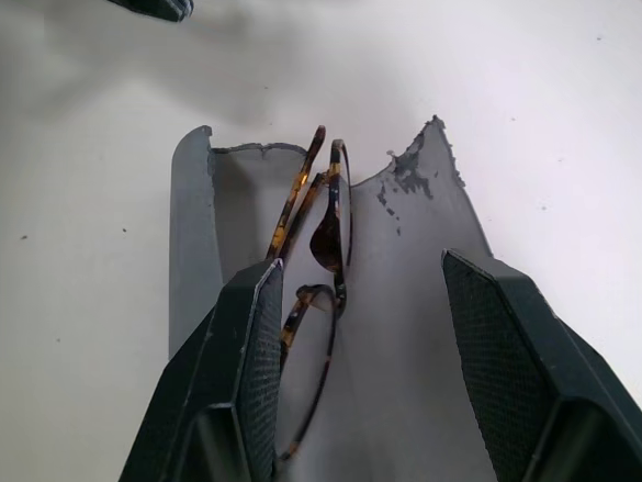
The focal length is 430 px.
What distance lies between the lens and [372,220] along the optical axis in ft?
0.592

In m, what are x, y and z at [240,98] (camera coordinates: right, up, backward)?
(-0.041, 0.074, -0.224)

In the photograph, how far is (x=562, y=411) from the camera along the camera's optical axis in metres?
0.058

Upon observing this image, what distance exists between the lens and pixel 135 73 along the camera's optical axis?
0.216m

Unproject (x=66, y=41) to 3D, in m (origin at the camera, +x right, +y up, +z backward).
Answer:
(-0.128, 0.100, -0.215)

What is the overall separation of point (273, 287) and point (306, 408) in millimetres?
63

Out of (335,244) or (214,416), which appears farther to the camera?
(335,244)

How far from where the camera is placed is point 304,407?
135 millimetres

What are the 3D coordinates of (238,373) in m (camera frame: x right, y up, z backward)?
(-0.012, -0.019, -0.063)

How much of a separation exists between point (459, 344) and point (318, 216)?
0.276 ft

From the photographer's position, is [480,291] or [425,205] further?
[425,205]

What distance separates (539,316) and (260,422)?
48 mm

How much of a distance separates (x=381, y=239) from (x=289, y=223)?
0.038 m

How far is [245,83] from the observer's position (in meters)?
0.231

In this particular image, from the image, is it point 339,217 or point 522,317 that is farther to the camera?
point 339,217

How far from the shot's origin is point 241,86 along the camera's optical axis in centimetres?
22.9

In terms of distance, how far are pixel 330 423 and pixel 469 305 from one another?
0.071 meters

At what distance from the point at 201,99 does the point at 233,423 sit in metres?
0.190

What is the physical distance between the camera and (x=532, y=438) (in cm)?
6.1

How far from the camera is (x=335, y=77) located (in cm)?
25.1

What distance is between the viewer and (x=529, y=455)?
0.062m
